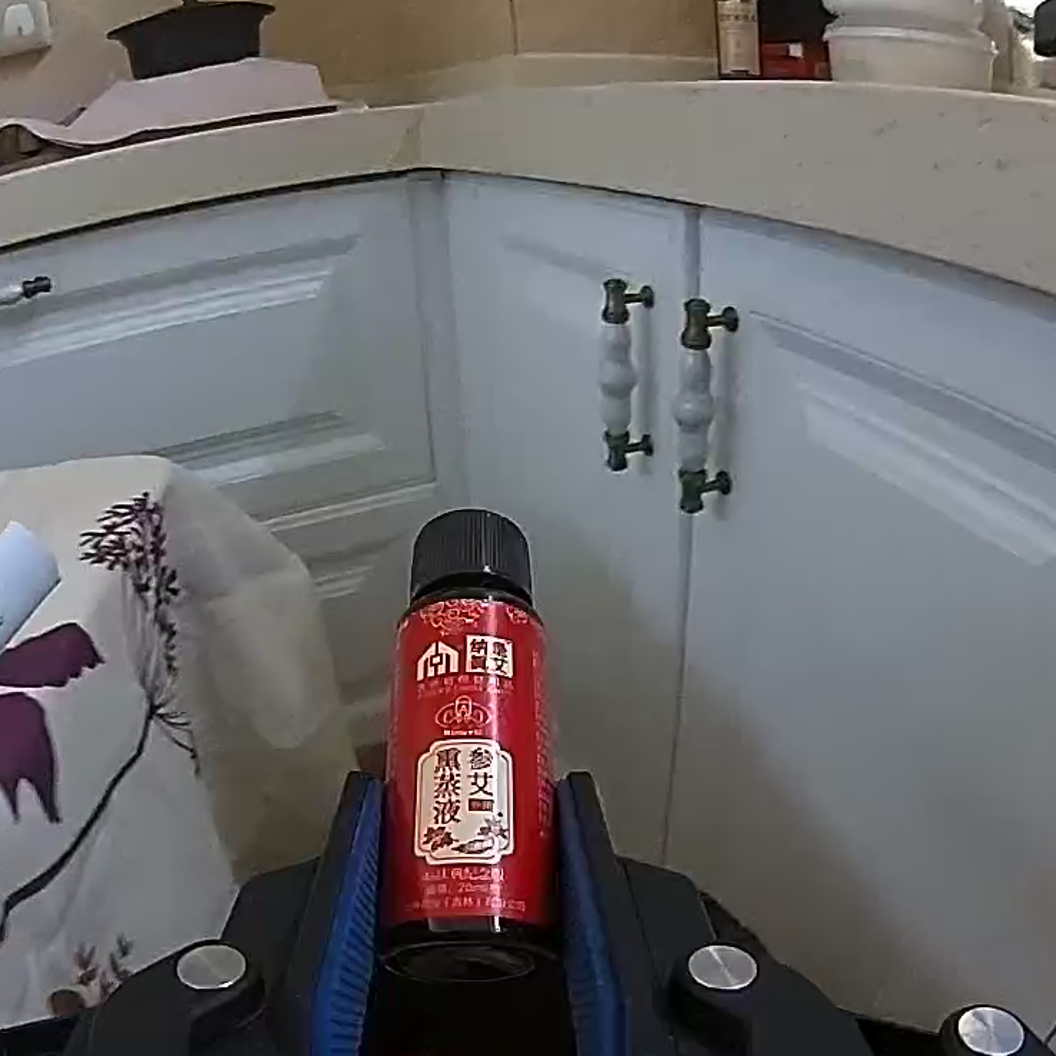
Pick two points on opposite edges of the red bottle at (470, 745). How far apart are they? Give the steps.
True size ~ 2.1 cm
Endpoints: (389, 745), (549, 745)
Apparent size = 549 - 389 = 160 px
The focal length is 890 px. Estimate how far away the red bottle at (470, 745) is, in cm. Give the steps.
Distance from the camera = focal length * true size / apparent size = 890 * 2.1 / 160 = 11.7 cm
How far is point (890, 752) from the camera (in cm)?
38.4
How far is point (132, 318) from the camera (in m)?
0.71
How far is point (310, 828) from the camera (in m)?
0.61
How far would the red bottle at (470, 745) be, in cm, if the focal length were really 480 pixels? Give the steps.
Distance from the camera = focal length * true size / apparent size = 480 * 2.1 / 160 = 6.3 cm
